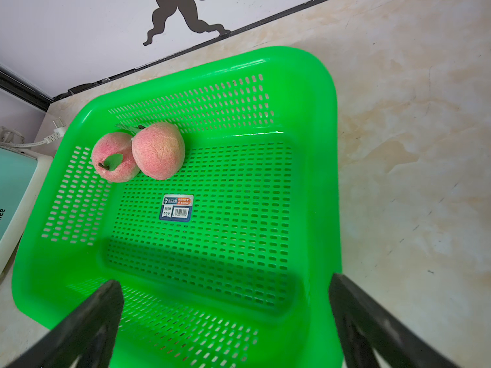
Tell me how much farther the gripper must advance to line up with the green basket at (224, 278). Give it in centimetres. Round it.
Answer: 11
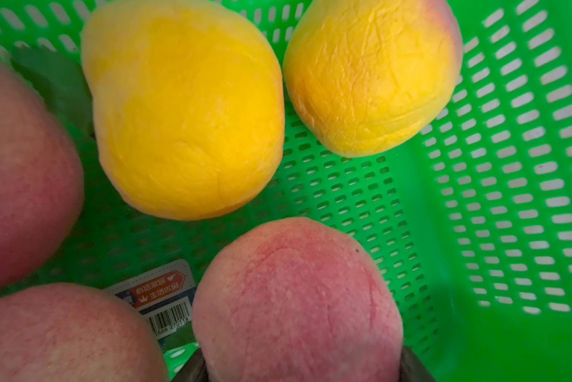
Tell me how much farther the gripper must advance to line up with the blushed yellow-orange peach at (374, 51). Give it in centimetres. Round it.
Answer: 5
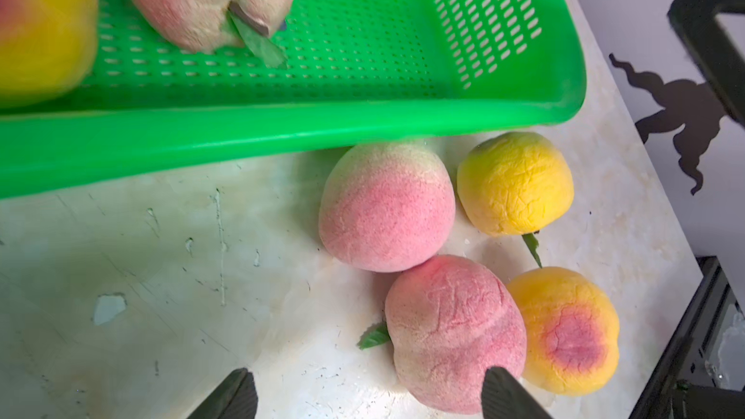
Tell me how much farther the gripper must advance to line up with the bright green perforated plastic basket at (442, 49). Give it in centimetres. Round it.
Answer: 26
